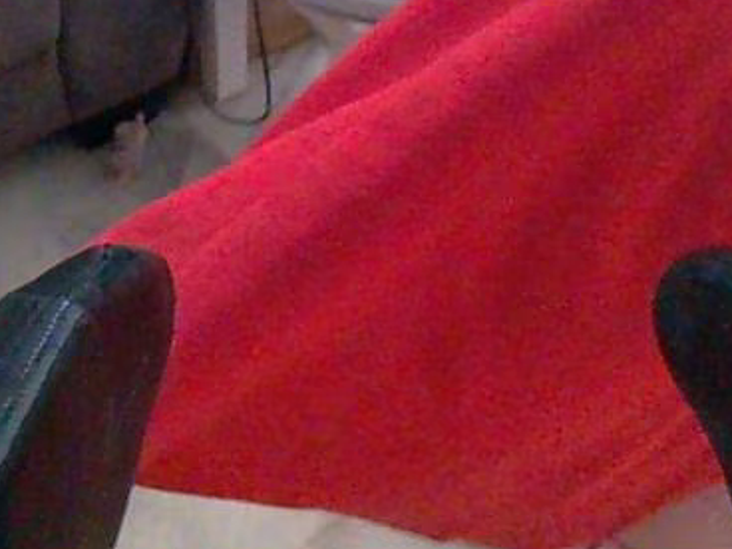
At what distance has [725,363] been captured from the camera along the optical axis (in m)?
0.088

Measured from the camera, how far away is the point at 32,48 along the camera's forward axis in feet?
2.674

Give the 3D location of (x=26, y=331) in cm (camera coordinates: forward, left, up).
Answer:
(7.1, 3.0, -0.5)

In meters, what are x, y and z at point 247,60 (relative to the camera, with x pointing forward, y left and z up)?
(1.075, 0.161, 0.289)

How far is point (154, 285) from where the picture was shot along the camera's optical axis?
9.7 cm

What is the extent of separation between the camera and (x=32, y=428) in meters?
0.063

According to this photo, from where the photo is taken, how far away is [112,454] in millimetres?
83

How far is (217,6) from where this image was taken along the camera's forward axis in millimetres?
948

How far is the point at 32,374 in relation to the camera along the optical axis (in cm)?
6.6

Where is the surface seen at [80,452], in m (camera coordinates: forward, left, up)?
(0.073, 0.026, -0.016)

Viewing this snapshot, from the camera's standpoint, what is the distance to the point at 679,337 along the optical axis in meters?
0.098

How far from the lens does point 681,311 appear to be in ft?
0.318
